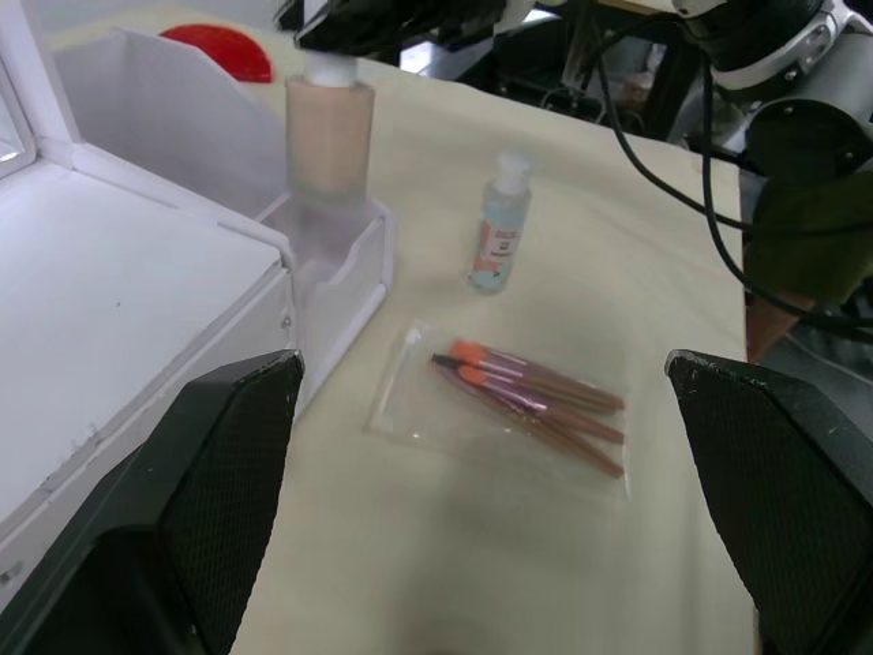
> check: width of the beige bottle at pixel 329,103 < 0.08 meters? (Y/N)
Y
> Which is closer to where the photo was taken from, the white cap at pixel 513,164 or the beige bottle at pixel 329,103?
beige bottle
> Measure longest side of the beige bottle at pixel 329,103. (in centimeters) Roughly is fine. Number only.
8
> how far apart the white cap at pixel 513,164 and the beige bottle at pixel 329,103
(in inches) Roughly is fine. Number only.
5
